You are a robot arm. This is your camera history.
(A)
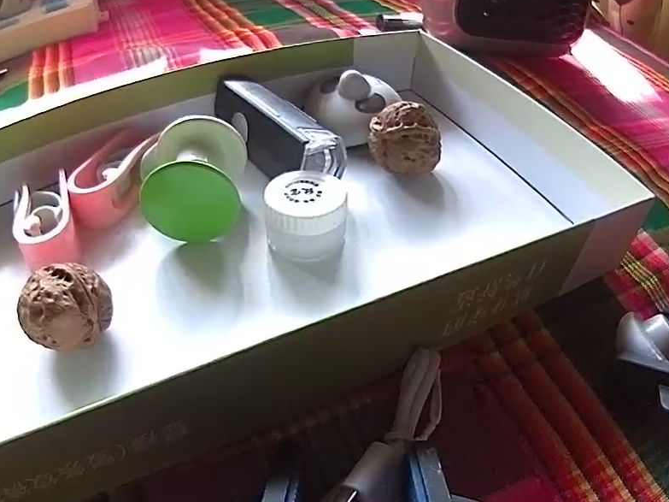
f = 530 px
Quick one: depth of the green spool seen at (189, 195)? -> 6.2 inches
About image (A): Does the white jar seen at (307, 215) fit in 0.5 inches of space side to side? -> no
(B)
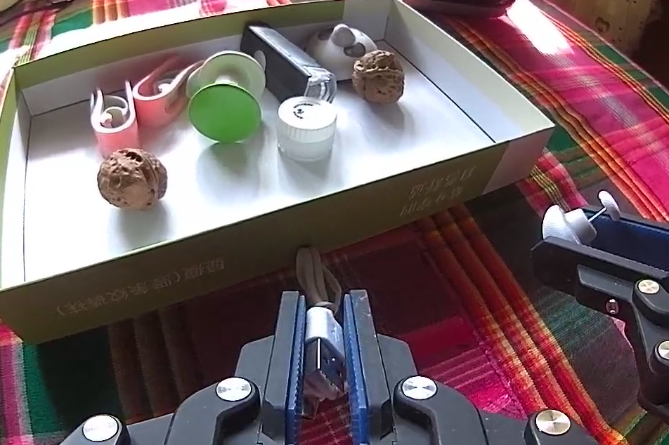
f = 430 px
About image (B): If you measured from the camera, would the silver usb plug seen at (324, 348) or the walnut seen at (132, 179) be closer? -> the silver usb plug
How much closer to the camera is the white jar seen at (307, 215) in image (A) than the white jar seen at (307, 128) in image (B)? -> 1.2 inches
